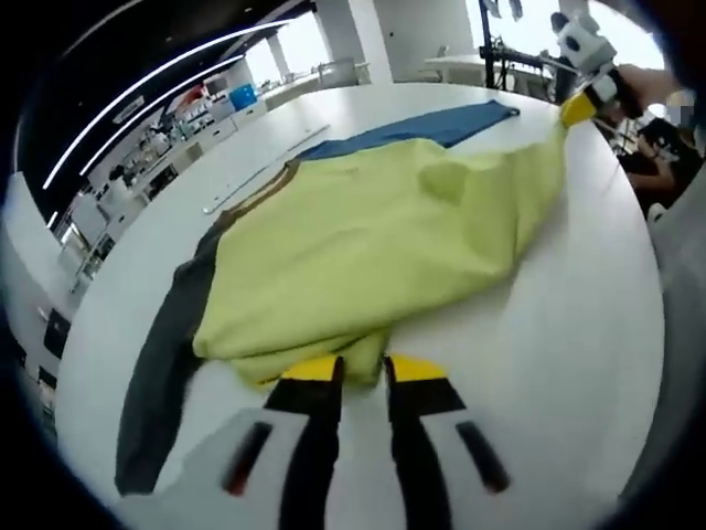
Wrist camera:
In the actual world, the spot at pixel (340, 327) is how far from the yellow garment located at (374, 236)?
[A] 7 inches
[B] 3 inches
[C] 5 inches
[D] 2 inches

[B]

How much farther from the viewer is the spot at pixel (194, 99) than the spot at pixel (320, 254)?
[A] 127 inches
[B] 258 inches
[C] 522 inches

[A]

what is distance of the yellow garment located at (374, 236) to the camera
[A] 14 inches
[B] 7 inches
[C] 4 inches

[B]

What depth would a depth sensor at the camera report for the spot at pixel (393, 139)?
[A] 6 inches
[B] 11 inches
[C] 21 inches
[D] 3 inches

[B]

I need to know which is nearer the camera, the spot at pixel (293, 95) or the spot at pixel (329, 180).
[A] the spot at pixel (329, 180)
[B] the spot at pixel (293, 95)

[A]

